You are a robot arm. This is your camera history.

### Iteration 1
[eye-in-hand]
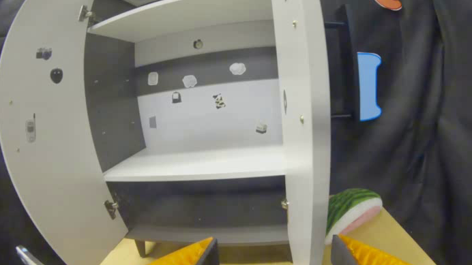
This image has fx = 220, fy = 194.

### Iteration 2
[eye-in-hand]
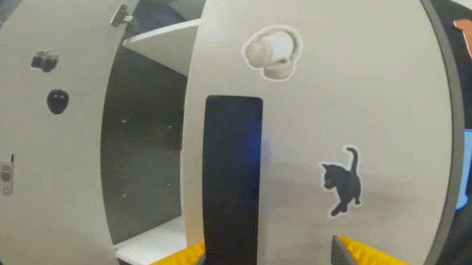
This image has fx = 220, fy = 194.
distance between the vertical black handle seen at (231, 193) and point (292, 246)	8.0 cm.
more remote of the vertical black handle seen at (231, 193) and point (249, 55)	Point (249, 55).
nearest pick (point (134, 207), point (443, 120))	Point (443, 120).
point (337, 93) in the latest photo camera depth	15.2 cm.
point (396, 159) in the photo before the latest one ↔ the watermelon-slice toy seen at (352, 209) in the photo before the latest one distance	44.4 cm.
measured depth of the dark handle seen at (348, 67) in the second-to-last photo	70.4 cm.
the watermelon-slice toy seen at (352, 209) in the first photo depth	55.8 cm.
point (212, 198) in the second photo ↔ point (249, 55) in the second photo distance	12.1 cm.
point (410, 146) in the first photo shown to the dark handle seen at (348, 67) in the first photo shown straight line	50.3 cm.
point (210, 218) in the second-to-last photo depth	66.7 cm.
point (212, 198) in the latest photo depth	11.6 cm.
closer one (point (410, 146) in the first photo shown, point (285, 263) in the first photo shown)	Point (285, 263) in the first photo shown.
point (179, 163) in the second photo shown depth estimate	60.5 cm.
